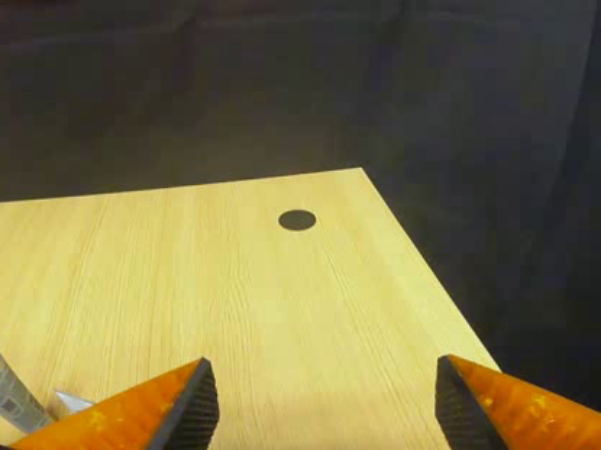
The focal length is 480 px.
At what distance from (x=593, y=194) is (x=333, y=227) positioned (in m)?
0.45

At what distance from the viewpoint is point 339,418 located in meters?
0.40

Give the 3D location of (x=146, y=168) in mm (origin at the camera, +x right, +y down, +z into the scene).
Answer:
(-252, -99, 732)

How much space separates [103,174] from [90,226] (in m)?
0.11

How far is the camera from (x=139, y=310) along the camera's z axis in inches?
20.54

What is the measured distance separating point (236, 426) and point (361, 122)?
566mm

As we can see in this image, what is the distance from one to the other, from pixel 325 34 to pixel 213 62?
0.17 metres

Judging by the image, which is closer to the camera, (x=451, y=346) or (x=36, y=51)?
(x=451, y=346)

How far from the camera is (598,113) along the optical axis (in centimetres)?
61.7

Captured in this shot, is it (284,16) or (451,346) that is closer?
(451,346)

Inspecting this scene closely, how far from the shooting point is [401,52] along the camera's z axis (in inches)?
26.72

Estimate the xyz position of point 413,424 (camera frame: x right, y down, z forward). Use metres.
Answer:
(0.100, 0.211, 0.385)

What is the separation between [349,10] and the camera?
0.61 metres

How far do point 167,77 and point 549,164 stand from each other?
0.67 m

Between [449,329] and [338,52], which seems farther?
[338,52]

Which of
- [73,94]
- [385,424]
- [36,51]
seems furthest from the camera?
[73,94]

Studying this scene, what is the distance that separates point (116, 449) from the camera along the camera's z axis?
0.10m

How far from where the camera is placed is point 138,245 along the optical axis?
629mm

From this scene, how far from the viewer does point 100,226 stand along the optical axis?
669 mm

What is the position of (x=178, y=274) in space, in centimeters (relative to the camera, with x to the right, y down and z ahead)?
(-15.3, 7.3, 57.7)

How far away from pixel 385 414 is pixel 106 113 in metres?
0.59

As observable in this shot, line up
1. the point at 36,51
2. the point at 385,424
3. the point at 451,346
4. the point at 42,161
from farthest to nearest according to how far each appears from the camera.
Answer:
1. the point at 42,161
2. the point at 36,51
3. the point at 451,346
4. the point at 385,424

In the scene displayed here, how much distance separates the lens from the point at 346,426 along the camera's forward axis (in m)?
0.39
